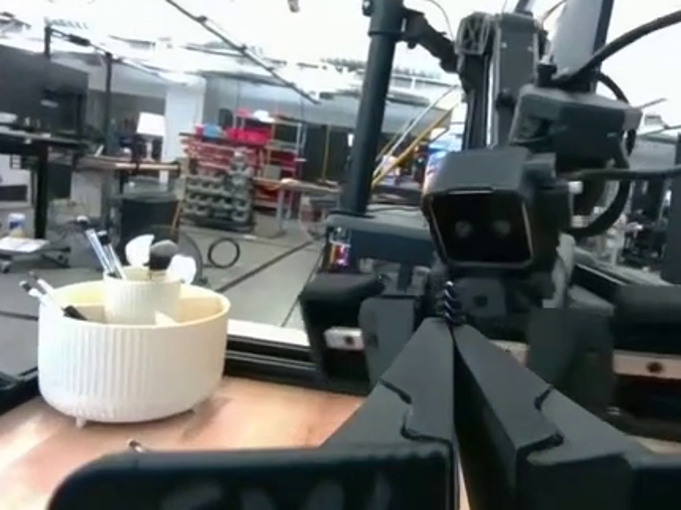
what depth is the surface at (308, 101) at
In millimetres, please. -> 5171 millimetres
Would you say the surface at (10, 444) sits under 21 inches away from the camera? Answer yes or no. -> yes
